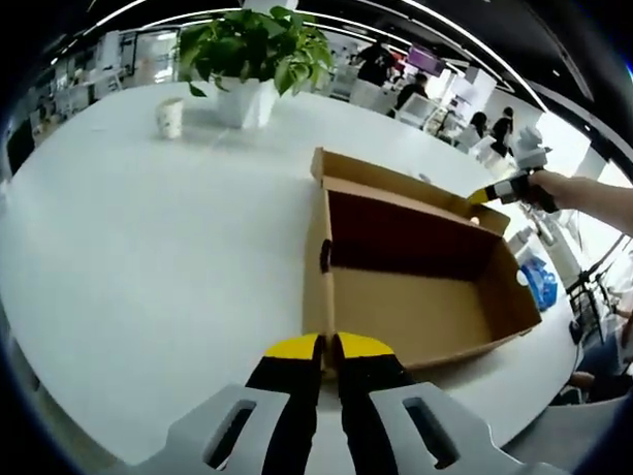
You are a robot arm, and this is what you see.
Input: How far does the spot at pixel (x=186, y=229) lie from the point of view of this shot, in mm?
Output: Its depth is about 238 millimetres.
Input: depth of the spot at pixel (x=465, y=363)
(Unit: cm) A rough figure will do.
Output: Approximately 19 centimetres.
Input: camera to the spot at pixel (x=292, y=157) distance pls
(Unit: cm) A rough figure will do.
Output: 40 centimetres, roughly.
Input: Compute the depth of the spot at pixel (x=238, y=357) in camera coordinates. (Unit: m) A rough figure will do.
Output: Roughly 0.16 metres.
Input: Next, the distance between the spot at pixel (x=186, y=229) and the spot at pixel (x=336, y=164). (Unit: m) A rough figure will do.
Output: Just about 0.23 metres.
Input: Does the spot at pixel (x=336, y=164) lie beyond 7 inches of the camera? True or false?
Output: true
